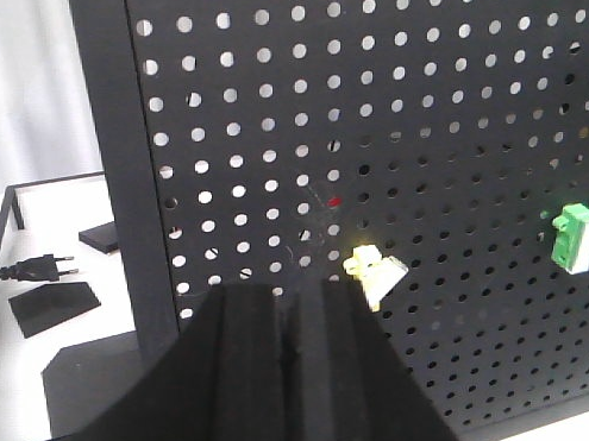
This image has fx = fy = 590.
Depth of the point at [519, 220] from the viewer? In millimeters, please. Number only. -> 335
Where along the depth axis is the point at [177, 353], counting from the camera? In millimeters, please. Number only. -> 87
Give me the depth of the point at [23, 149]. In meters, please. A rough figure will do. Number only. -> 0.96
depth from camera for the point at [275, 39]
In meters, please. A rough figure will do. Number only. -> 0.24
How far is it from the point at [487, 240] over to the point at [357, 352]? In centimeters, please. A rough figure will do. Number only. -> 26
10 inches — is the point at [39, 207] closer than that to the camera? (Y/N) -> N
